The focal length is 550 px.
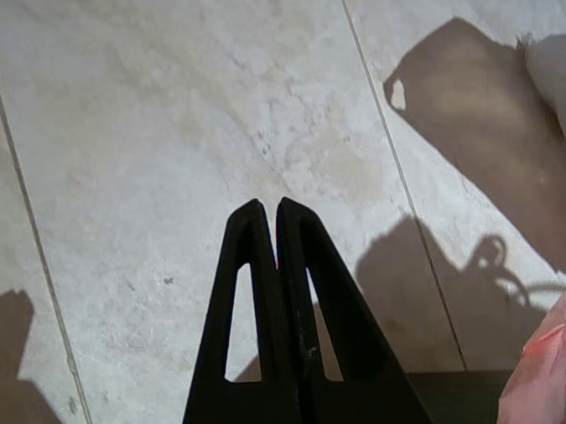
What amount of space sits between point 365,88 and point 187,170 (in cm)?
18.2

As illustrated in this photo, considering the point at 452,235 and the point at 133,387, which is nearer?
the point at 133,387

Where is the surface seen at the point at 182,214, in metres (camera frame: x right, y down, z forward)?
(-0.073, 0.002, 0.380)

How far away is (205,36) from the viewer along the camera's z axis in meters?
0.422

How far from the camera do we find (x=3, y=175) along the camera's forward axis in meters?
0.327

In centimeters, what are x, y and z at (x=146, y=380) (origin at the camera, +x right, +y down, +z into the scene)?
(-9.0, 10.9, 34.1)

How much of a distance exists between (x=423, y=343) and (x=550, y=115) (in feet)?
0.945

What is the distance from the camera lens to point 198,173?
0.393 m

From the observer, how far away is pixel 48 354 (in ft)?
1.038

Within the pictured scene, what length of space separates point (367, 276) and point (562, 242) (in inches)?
9.00

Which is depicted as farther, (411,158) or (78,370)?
(411,158)

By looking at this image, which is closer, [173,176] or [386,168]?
[173,176]

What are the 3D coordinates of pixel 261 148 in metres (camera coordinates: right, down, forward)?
(-0.020, -0.048, 0.423)

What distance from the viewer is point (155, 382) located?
345mm

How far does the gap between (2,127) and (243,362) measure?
222mm

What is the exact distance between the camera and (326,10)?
0.483m

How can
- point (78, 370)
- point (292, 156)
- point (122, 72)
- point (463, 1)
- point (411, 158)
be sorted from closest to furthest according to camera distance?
point (78, 370)
point (122, 72)
point (292, 156)
point (411, 158)
point (463, 1)

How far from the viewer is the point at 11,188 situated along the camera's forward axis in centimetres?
32.8

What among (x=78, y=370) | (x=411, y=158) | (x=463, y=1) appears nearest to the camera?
(x=78, y=370)

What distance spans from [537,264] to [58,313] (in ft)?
1.394

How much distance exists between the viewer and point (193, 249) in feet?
1.243

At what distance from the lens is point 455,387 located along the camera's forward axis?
436 millimetres

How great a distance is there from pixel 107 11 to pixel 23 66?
0.077 metres
